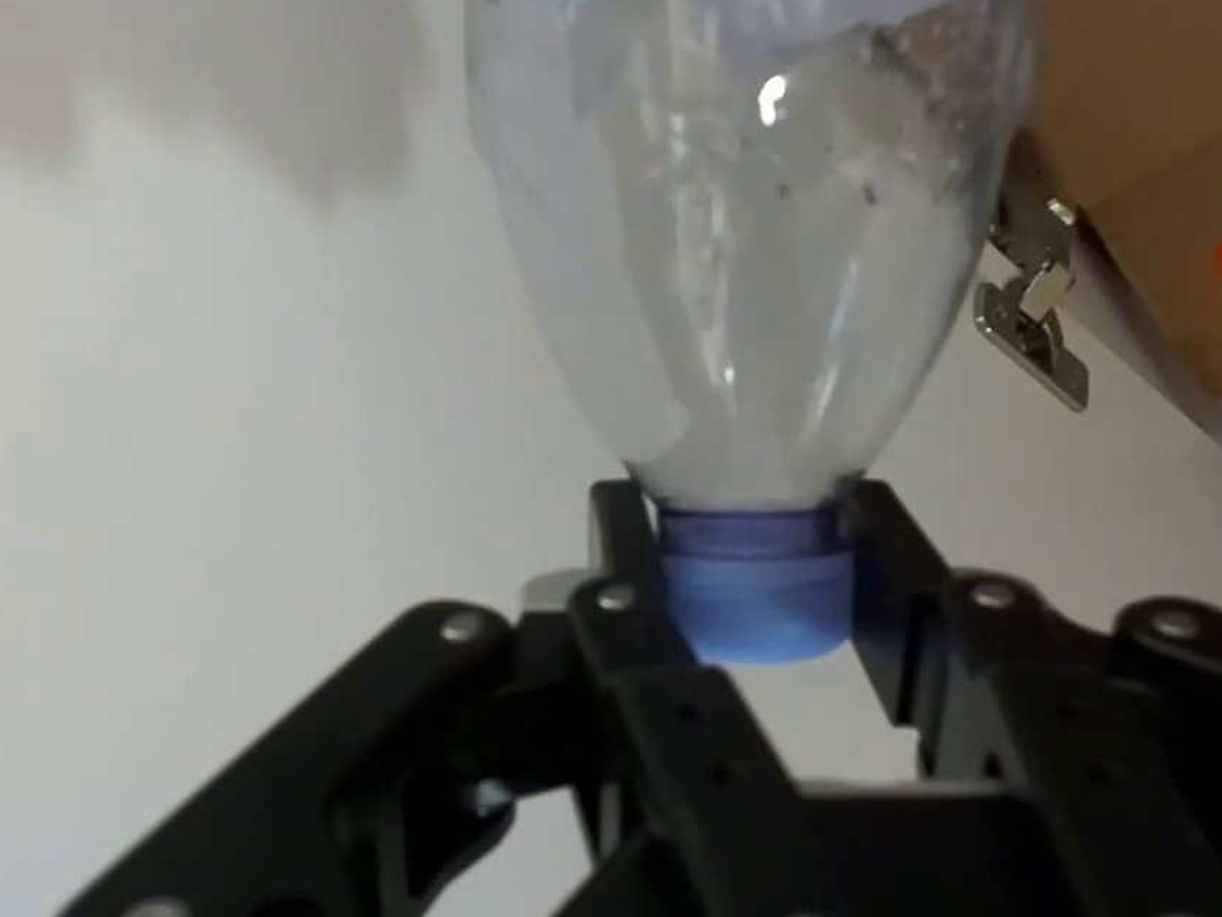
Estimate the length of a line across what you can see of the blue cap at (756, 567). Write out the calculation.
Actual span ≈ 2.2 cm
Edge pixels: (756, 513), (756, 662)
Apparent span = 662 - 513 = 149 px
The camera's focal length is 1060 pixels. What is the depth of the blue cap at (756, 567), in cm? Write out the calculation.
Distance = focal length · actual span / apparent span = 1060 · 2.2 / 149 = 15.7 cm
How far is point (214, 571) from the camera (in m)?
0.20
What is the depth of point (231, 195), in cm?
22.4
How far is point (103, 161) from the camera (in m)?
0.21
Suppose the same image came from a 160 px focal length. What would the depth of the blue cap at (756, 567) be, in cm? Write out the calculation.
Distance = focal length · actual span / apparent span = 160 · 2.2 / 149 = 2.4 cm
